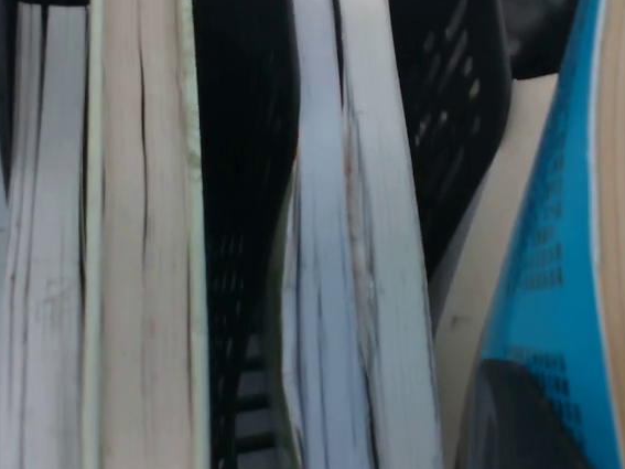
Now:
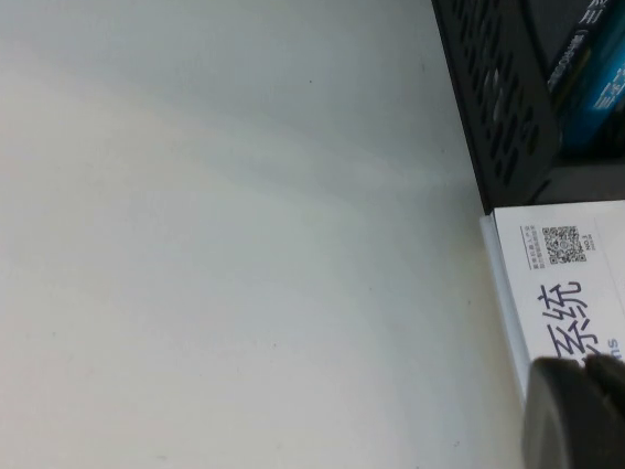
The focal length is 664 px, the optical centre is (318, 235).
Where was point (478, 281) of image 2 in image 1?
out of view
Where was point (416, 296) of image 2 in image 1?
out of view
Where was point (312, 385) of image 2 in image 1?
out of view
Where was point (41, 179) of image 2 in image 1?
out of view
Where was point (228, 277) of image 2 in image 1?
out of view
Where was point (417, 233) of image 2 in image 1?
out of view
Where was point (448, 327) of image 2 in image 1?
out of view
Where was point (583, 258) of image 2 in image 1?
out of view
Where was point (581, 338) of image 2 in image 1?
out of view
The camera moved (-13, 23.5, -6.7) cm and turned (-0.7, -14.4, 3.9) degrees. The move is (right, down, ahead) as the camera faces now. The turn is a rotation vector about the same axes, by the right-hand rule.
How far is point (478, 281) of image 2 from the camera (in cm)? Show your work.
Match in image 1: out of view, so can't triangulate
Depth: about 41.8 cm
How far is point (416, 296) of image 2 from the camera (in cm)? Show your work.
Match in image 1: out of view, so can't triangulate
Depth: about 41.0 cm
